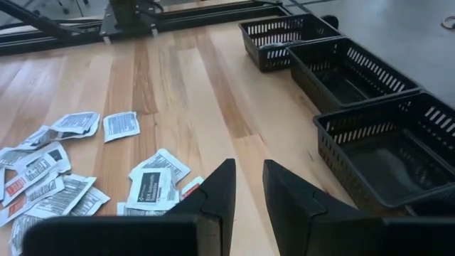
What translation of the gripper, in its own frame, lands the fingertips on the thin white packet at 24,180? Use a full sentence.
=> Measured from the fingertips in gripper coordinates, the thin white packet at 24,180 lies 10 inches left, 4 inches down and 5 inches forward.
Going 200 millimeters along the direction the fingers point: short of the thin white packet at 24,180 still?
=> no
